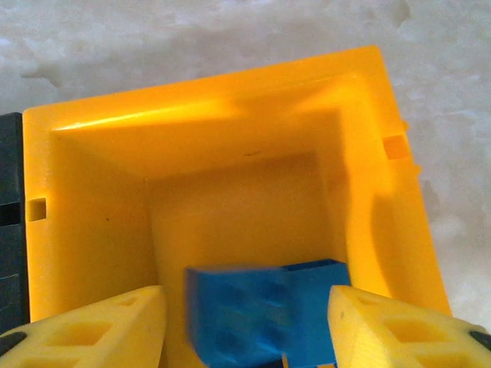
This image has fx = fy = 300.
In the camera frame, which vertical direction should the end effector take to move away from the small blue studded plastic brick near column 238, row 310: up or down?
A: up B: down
A
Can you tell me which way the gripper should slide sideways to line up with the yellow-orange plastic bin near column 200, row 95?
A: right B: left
B
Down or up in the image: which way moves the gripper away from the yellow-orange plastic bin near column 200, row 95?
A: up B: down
B
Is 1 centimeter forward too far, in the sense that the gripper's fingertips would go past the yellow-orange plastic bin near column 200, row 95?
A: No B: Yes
A
